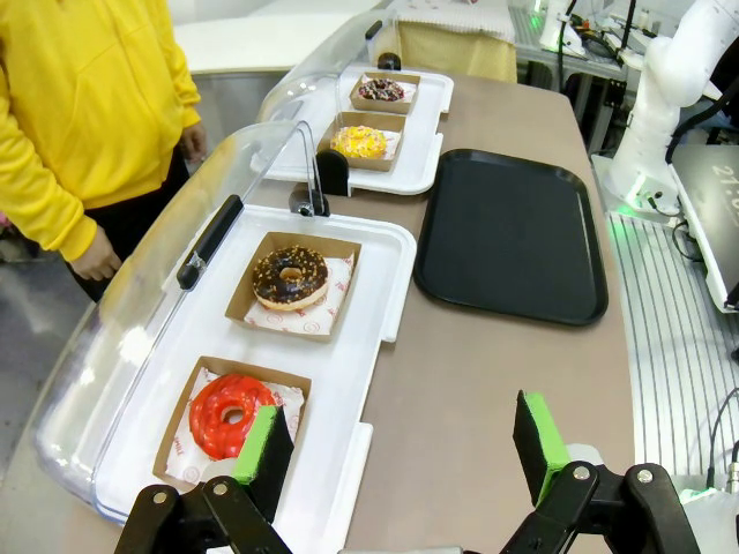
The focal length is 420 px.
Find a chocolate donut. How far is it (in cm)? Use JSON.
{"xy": [291, 277], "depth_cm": 49.2}
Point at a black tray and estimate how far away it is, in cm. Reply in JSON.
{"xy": [509, 241], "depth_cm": 58.0}
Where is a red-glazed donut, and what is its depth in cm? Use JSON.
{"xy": [232, 392], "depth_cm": 39.5}
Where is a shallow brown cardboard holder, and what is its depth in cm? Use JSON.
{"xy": [219, 366], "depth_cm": 42.8}
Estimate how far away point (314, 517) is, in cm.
35.5
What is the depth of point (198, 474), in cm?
36.9
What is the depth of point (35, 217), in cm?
47.6
